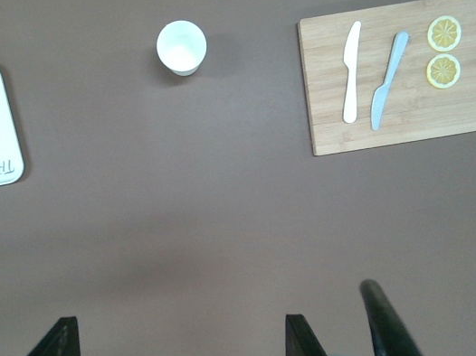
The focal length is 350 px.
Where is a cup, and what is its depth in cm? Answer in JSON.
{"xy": [181, 42], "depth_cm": 57.0}
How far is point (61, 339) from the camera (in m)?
0.13
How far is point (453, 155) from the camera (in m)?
0.64
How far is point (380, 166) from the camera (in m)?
0.64
